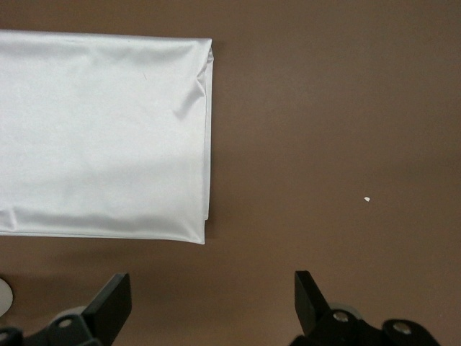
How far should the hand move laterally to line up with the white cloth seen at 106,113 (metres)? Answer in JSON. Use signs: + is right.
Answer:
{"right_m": -0.202}
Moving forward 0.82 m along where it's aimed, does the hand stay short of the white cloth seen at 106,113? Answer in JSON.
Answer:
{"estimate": false}
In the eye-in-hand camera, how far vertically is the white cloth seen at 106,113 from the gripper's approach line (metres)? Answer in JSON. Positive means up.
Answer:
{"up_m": 0.127}
